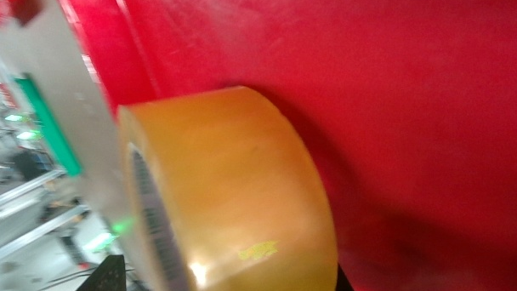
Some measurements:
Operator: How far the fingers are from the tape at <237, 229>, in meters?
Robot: The gap is 0.077 m.
